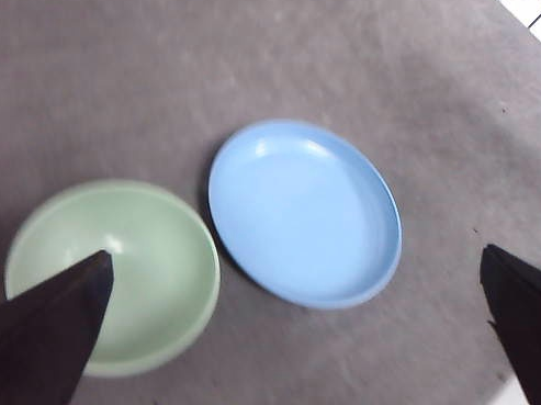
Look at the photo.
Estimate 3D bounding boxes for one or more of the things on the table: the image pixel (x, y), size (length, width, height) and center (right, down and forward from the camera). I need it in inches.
blue plate: [297, 206], [7.7, 7.3, 0.9], [1.4, 0.2, 19.4] in

